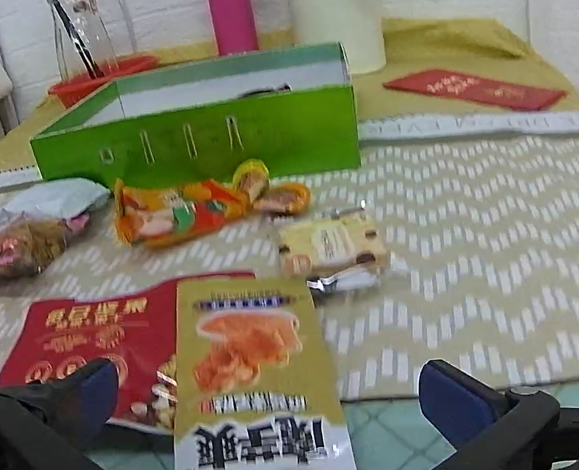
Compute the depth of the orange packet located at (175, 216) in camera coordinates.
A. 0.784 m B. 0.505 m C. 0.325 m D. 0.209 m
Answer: C.
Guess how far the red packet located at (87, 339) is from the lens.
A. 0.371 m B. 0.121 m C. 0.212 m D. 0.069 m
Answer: C.
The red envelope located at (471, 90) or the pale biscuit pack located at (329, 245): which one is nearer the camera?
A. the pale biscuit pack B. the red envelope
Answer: A.
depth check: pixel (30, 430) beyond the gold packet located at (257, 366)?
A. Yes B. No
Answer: B.
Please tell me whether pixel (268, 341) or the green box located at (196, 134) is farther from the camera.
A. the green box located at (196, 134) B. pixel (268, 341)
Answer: A.
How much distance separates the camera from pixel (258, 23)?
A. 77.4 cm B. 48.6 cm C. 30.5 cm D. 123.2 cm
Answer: A.
